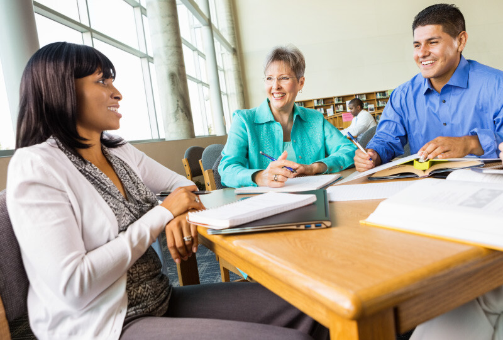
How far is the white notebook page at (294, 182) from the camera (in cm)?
134.1
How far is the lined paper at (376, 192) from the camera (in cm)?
107.2
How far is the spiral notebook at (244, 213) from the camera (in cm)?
84.6
